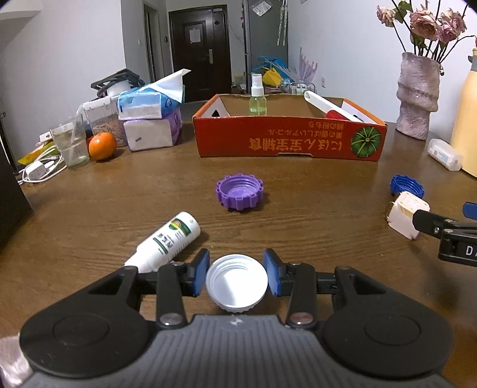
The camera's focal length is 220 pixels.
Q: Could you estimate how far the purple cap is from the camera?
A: About 25.9 centimeters
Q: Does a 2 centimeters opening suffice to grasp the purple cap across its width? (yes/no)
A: No
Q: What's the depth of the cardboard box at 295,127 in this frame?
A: About 32.3 centimeters
